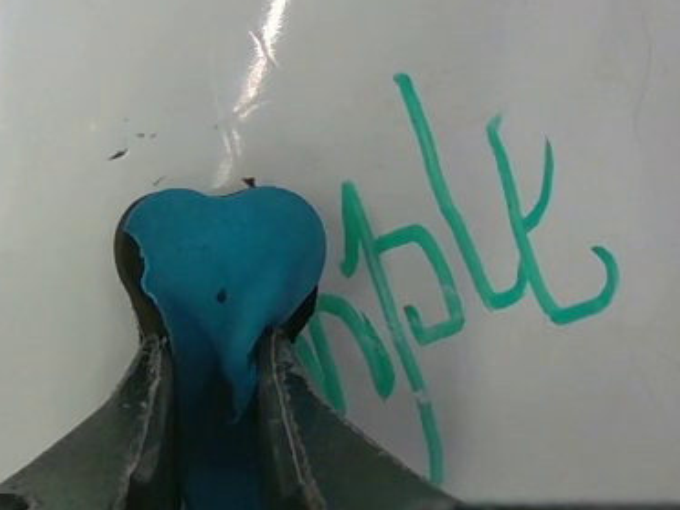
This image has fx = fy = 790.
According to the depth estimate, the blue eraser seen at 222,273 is 5.5 inches from the camera.
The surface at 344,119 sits 6.7 inches from the camera.
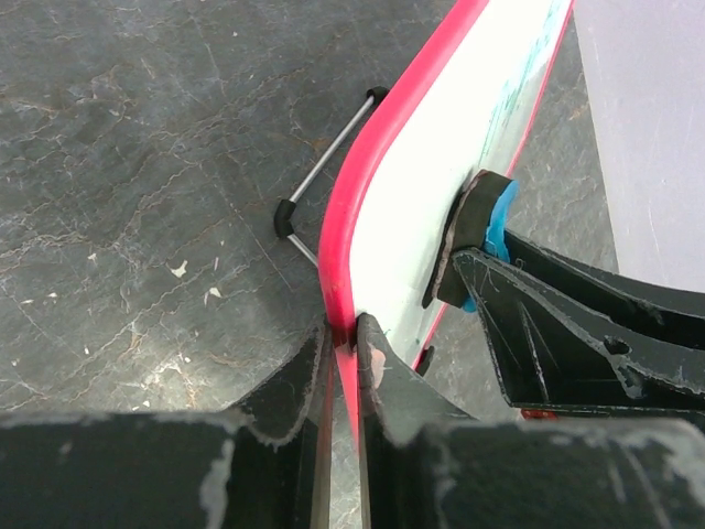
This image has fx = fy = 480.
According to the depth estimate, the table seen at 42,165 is 9.1 inches from the camera.
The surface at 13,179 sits 8.8 inches from the camera.
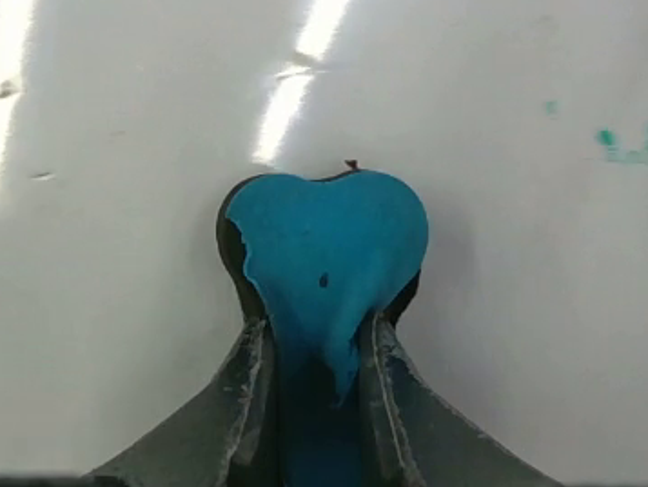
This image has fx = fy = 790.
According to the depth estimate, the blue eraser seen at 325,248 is 5.5 inches from the camera.
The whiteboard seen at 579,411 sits 8.0 inches from the camera.
